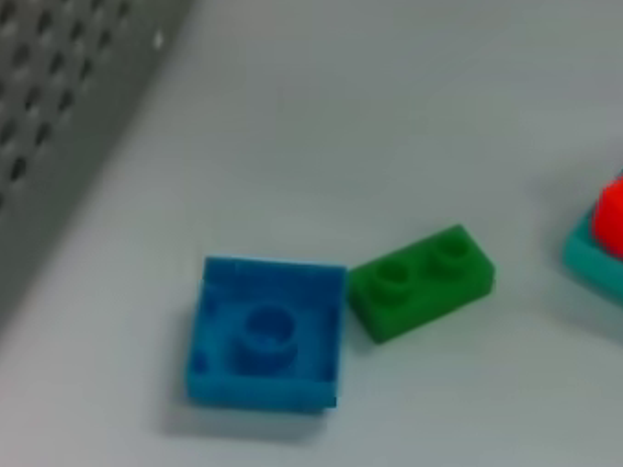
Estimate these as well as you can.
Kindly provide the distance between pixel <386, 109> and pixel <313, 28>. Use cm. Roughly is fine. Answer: Straight line: 4 centimetres.
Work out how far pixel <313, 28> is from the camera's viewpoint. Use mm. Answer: Estimated at 314 millimetres.
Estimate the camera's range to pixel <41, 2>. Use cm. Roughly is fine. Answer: That's 22 centimetres.
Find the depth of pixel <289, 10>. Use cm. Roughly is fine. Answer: Around 32 centimetres.
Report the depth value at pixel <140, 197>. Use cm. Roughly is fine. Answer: Estimated at 27 centimetres.
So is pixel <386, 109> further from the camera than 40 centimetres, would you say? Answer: No
